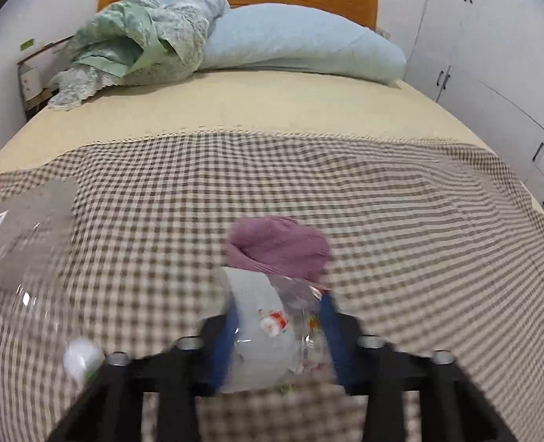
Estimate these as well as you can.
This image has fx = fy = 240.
Q: Which one is less deep in the scene, the pale blue pillow at (302, 43) or pixel (174, 257)?
A: pixel (174, 257)
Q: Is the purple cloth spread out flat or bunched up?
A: The purple cloth is bunched up.
Q: Tell me the distance from the viewpoint to the checked blanket at (420, 251). In cm, please. Roughly is fine. Spell it out.
A: twenty-five centimetres
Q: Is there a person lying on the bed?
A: No, nobody is lying on the bed.
Q: Estimate the distance between the camera and the purple cloth at (279, 245). In cm, please. Roughly is fine. Spell it out.
A: nineteen centimetres
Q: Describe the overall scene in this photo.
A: The photo shows a bed in a room, with a dark and light checked cover over much of it and a pale blue pillow and a crumpled green cloth at the far end. A bunched purple item lies on the cover near the black and blue gripper, which seems to be holding something pale. A white cabinet stands in the background on the right.
